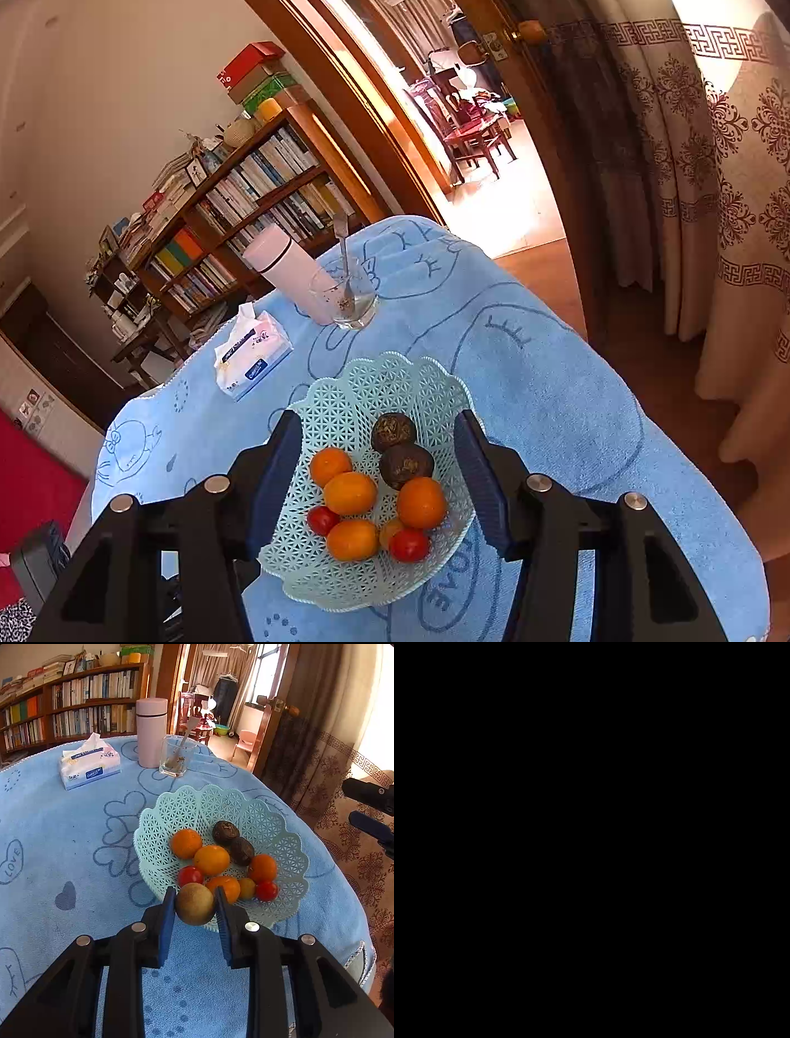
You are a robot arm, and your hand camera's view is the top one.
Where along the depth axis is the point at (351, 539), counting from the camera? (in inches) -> 8.3 in.
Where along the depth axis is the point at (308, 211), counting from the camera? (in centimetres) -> 140.0 cm.
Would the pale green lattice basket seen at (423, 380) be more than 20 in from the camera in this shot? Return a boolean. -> False
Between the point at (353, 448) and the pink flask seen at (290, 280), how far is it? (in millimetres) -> 243 mm.
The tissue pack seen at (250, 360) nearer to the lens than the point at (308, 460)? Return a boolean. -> False
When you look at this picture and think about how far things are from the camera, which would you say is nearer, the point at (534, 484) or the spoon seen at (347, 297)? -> The point at (534, 484).
